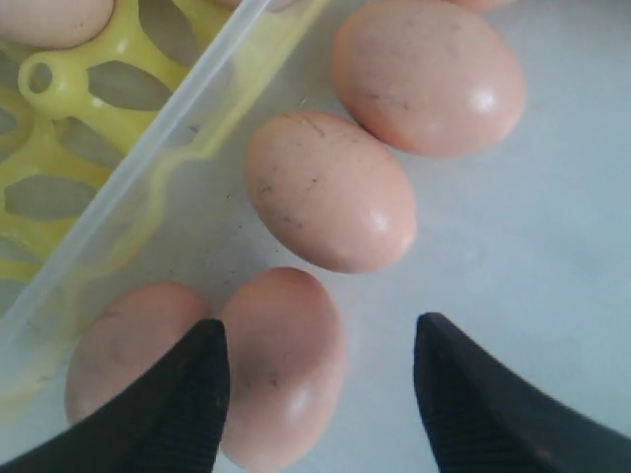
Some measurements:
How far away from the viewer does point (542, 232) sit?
164 millimetres
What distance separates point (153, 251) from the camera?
185 millimetres
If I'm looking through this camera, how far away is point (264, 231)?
181 millimetres
